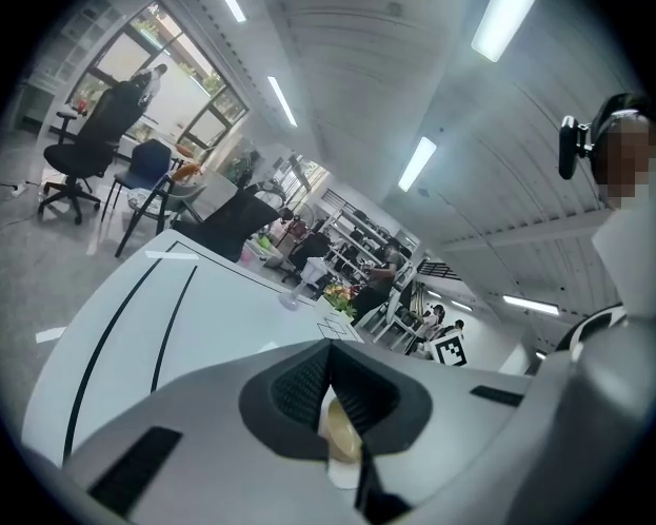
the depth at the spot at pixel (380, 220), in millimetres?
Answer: It's 4263 millimetres away.
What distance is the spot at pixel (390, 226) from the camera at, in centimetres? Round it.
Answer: Its depth is about 419 centimetres.
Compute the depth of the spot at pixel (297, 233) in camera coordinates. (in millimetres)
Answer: Approximately 3729 millimetres.
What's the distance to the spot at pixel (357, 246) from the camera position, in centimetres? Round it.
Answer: Estimated at 338 centimetres.
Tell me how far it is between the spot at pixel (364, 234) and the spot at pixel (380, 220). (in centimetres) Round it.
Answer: That's roughly 110 centimetres.
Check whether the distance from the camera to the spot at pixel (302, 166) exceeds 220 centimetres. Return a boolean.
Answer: True
